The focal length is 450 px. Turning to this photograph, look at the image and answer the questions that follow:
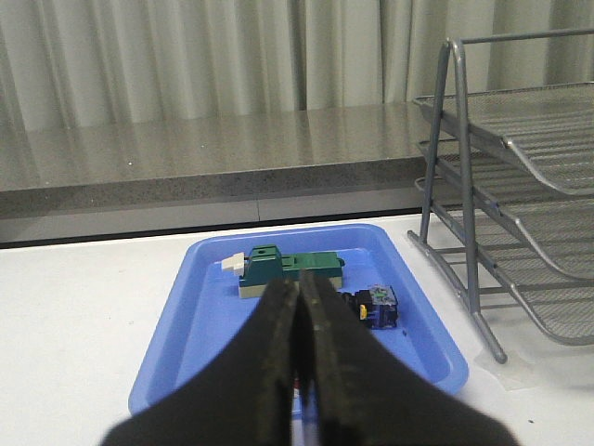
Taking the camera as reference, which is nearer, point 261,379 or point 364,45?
point 261,379

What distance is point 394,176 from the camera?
0.722m

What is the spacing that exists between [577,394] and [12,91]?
4.477 ft

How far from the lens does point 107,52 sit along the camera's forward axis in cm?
121.8

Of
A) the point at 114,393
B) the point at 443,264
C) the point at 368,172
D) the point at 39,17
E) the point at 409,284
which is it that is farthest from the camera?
the point at 39,17

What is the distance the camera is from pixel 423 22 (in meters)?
1.179

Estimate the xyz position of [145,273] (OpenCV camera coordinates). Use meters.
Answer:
(-0.205, 0.096, 0.615)

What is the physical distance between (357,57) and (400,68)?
0.387 feet

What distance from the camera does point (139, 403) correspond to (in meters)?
0.347

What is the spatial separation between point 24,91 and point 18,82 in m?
0.026

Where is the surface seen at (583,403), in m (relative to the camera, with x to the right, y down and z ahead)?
(0.220, 0.155, 0.352)

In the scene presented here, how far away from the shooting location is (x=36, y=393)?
413 millimetres

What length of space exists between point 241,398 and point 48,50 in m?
1.373

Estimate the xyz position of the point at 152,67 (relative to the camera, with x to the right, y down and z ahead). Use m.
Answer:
(-0.389, -0.362, 1.227)

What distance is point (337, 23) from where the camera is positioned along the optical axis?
3.851ft

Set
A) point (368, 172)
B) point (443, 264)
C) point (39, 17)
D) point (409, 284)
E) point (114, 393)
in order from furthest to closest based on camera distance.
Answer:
point (39, 17)
point (368, 172)
point (443, 264)
point (409, 284)
point (114, 393)

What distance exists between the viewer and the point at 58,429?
0.371m

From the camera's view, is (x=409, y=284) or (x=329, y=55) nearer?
(x=409, y=284)

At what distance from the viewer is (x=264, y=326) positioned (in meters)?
0.091

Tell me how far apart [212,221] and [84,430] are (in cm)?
40.7

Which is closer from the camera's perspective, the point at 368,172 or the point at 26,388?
the point at 26,388

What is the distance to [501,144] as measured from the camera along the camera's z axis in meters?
0.375

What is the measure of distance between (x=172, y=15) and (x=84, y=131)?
368 mm
